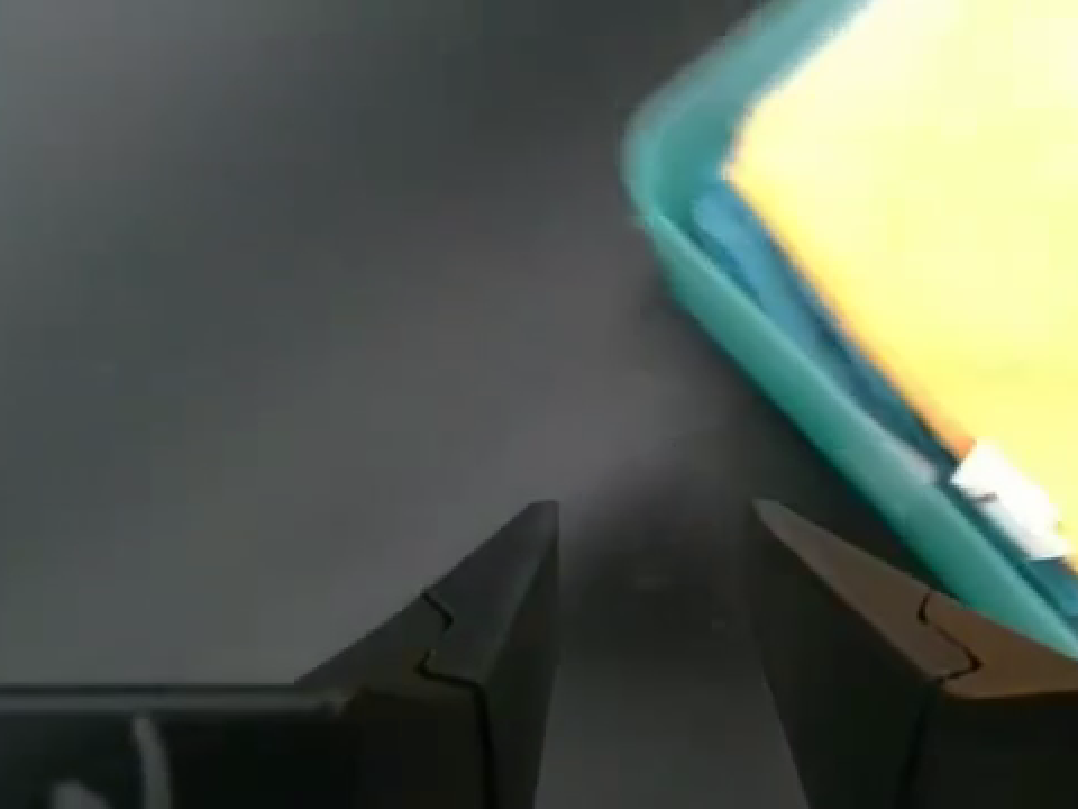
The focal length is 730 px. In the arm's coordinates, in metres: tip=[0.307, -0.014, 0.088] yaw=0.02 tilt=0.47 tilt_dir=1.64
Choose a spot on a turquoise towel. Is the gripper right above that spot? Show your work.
Turquoise towel: pixel (807, 317)
Where the gripper would land: (635, 520)
Offset right in the image: about 0.037 m
Offset up in the image: about 0.046 m
Image right, in the arm's axes = (cos(yaw), sin(yaw)) = (cos(0.02), sin(0.02)) = (1.000, 0.020)
Image up, in the arm's axes = (-sin(yaw), cos(yaw)) = (-0.020, 1.000)
Move = offset right * image right + offset up * image up = 0.037 * (1.000, 0.020) + 0.046 * (-0.020, 1.000) = (0.036, 0.047) m
New position = tip + move = (0.307, -0.014) + (0.036, 0.047) = (0.343, 0.033) m
Distance to move = sqrt(0.036^2 + 0.047^2) = 0.059 m
Lined up (within 0.02 m)? 0.059 >= 0.02, so no
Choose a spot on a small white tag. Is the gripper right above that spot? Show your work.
Small white tag: pixel (1007, 500)
Where the gripper would land: (635, 520)
Offset right in the image: about 0.073 m
Offset up in the image: about 0.006 m
Image right, in the arm's axes = (cos(yaw), sin(yaw)) = (cos(0.02), sin(0.02)) = (1.000, 0.020)
Image up, in the arm's axes = (-sin(yaw), cos(yaw)) = (-0.020, 1.000)
Move = offset right * image right + offset up * image up = 0.073 * (1.000, 0.020) + 0.006 * (-0.020, 1.000) = (0.073, 0.007) m
New position = tip + move = (0.307, -0.014) + (0.073, 0.007) = (0.380, -0.007) m
Distance to move = sqrt(0.073^2 + 0.007^2) = 0.073 m
Lined up (within 0.02 m)? 0.073 >= 0.02, so no
